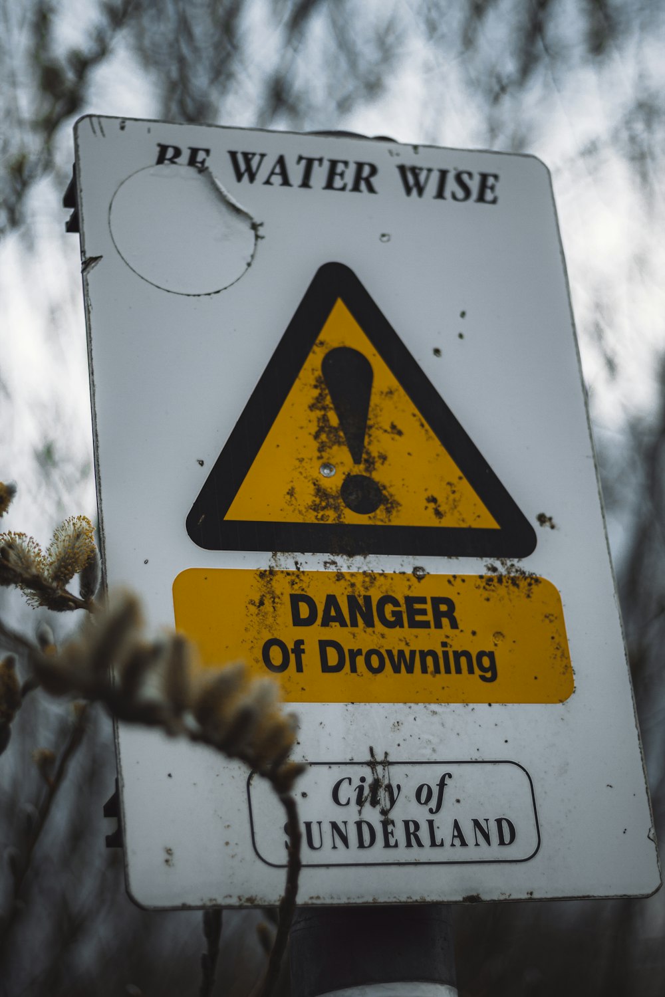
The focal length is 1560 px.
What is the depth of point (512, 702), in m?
0.91
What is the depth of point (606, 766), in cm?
90.6
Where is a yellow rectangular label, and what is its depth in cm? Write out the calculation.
Location: (383, 634)
Endpoints: (177, 616), (568, 652)
Apparent size = √((568 - 177)² + (652 - 616)²) = 393 px
True size ≈ 22.7 cm
Distance from the camera = focal length · true size / apparent size = 1560 · 22.7 / 393 = 90.1 cm
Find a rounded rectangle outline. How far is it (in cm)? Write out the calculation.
Location: (405, 863)
Endpoints: (251, 829), (537, 817)
Apparent size = √((537 - 251)² + (829 - 817)²) = 286 px
True size ≈ 15.6 cm
Distance from the camera = focal length · true size / apparent size = 1560 · 15.6 / 286 = 85.1 cm
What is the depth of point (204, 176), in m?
1.01
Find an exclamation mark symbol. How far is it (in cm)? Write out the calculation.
Location: (353, 420)
Endpoints: (343, 346), (365, 514)
Apparent size = √((365 - 343)² + (514 - 346)²) = 169 px
True size ≈ 10.5 cm
Distance from the camera = focal length · true size / apparent size = 1560 · 10.5 / 169 = 96.9 cm
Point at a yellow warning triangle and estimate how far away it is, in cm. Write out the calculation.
Location: (352, 448)
Endpoints: (253, 395), (529, 550)
Apparent size = √((529 - 253)² + (550 - 395)²) = 317 px
True size ≈ 19.3 cm
Distance from the camera = focal length · true size / apparent size = 1560 · 19.3 / 317 = 95.0 cm
